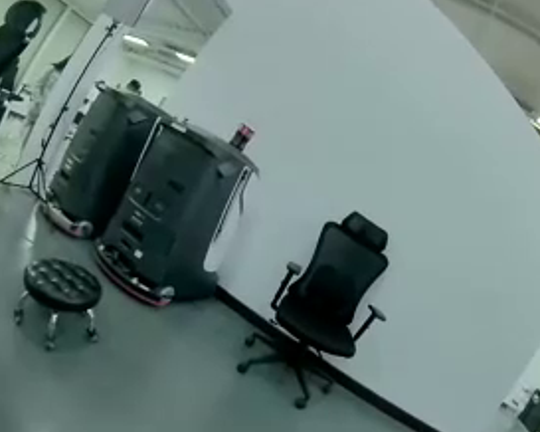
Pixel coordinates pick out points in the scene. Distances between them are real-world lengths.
How far is it from the point at (345, 230) over to the point at (357, 147)? No need to be exact. Don't use digits.
sixty-six centimetres
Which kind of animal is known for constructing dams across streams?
Beavers are known for constructing dams across streams.
what's the gap in depth from the point at (448, 226) to the point at (378, 12)
No need to be exact. Don't use digits.
fifty-two centimetres
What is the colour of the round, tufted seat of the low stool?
Black
Which is nearest the camera out of the point at (380, 280) and the point at (268, 252)?
the point at (380, 280)
Tell me how far it is between the point at (307, 121) and the black office chair at pixel (333, 304). No need to be exact. Don't use digits.
one hundred forty-one centimetres
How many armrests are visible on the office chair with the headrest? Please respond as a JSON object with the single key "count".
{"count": 2}
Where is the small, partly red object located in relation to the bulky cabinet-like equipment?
The small, partly red object is on top of the cabinet-like equipment.
